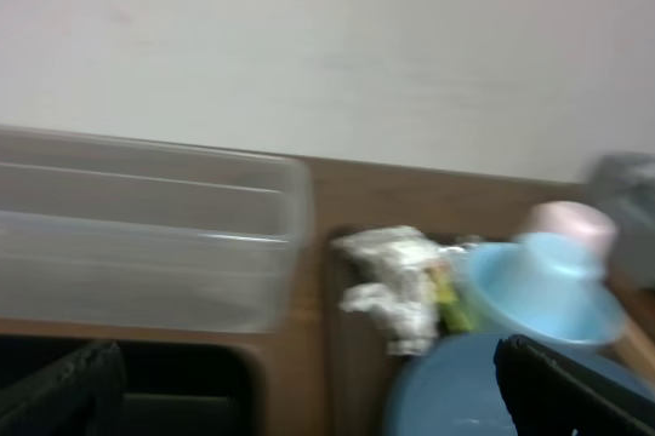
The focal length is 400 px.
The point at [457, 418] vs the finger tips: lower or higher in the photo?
Lower.
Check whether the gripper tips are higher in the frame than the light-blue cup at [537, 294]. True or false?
False.
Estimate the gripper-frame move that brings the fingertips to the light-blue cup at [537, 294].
Right by 17 cm, down by 11 cm, forward by 17 cm.
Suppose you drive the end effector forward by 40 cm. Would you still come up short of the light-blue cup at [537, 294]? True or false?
False.
